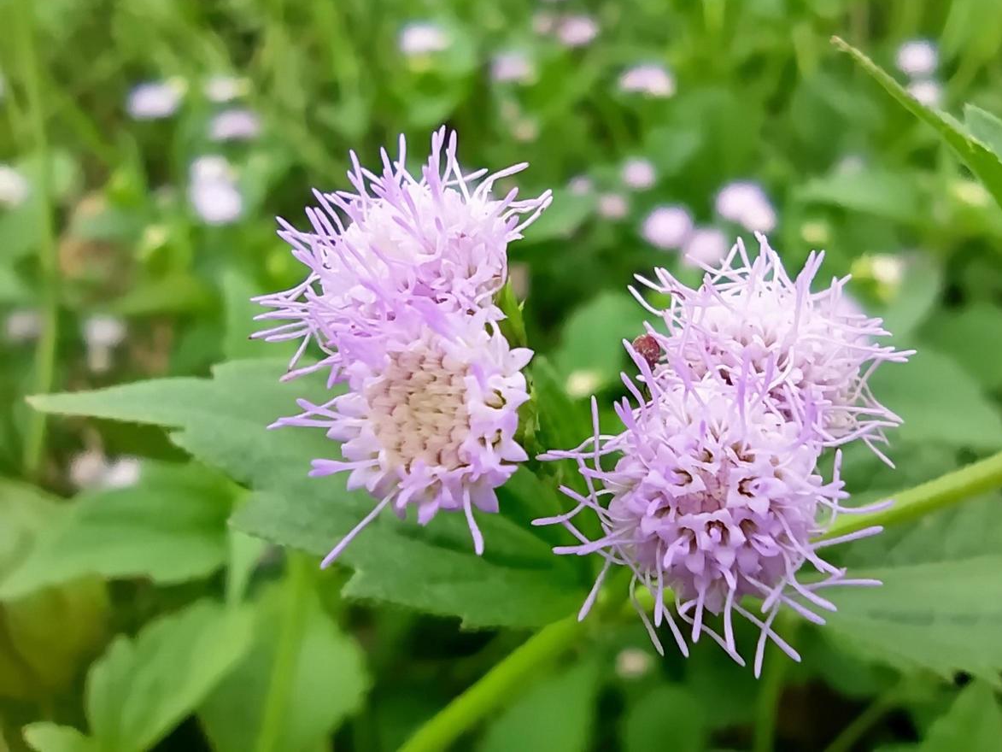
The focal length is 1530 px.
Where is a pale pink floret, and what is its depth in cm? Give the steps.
Position in the image: (731, 450)
Opposite edges: (661, 649), (811, 256)
Size in pixels = sqrt((811 - 661)^2 + (649 - 256)^2) = 421 px
Real size ≈ 2.0 cm
Distance = focal length * real size / size in pixels = 1530 * 2.0 / 421 = 7.3 cm
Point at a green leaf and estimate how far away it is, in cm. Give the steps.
Position in the image: (335, 508)
Opposite edges: (44, 396), (563, 614)
Size in pixels = sqrt((563 - 44)^2 + (614 - 396)^2) = 563 px
Real size ≈ 3.0 cm
Distance = focal length * real size / size in pixels = 1530 * 3.0 / 563 = 8.2 cm
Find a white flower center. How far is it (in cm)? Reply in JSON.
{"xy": [421, 409], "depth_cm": 7.2}
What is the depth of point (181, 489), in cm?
10.7
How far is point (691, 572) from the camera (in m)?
0.07
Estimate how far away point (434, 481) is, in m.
0.07
